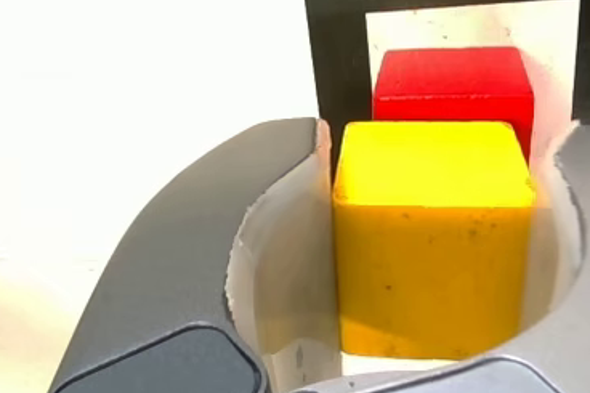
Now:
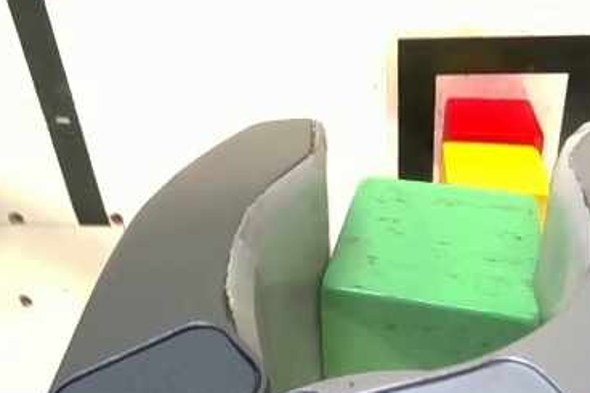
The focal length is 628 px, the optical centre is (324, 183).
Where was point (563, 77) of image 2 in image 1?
[572, 5]
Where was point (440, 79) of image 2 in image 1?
[373, 18]
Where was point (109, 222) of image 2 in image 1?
out of view
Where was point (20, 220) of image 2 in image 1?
out of view
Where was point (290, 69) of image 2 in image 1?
[148, 18]
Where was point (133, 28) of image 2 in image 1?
out of view
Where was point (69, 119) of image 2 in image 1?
out of view
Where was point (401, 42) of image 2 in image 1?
out of view
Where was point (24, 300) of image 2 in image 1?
out of view
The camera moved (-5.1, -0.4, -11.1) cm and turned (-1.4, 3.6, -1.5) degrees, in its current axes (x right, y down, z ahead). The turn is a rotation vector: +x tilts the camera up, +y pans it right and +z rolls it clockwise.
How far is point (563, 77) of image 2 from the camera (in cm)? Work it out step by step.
Same point in image 1: (572, 5)
Lens distortion: small
With the camera's turn undone = (572, 5) rotated by (1.4, -3.6, 1.5) degrees = (534, -1)
Disparity in y = -1 − 77 = -78 px
Pixels from centre = -1 − 183 = -184 px
Depth = (focal length × move down − pixels from centre × move ahead) / disparity = (628 × (-0.4) − (-184) × (-11.1)) / (-78) = (-251.2 − 2042.4) / (-78) = -2293.6 / (-78) = 29.4 cm
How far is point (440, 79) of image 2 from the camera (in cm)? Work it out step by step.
Same point in image 1: (373, 18)
Lens distortion: small
With the camera's turn undone = (373, 18) rotated by (1.4, -3.6, 1.5) degrees = (338, 3)
Disparity in x = 338 − 440 = -102 px
Pixels from centre = 338 − 324 = 14 px
Depth = (focal length × move right − pixels from centre × move ahead) / disparity = (628 × (-5.1) − 14 × (-11.1)) / (-102) = (-3202.8 − (-155.4)) / (-102) = -3047.4 / (-102) = 29.9 cm
